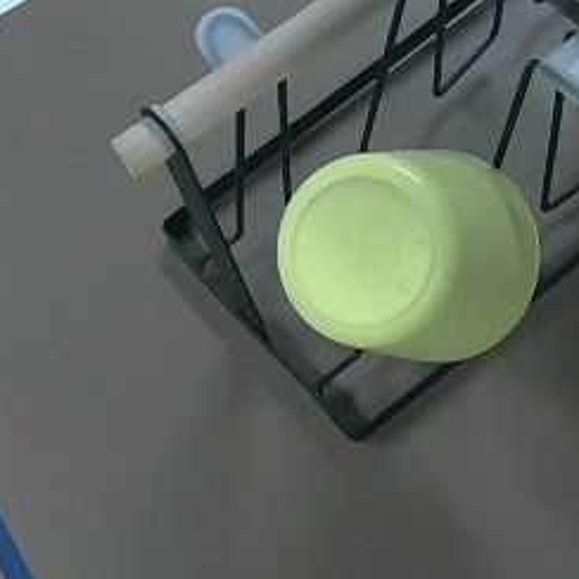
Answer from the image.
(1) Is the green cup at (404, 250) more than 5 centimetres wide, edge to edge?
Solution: Yes
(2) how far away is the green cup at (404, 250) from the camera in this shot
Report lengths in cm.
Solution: 32.0
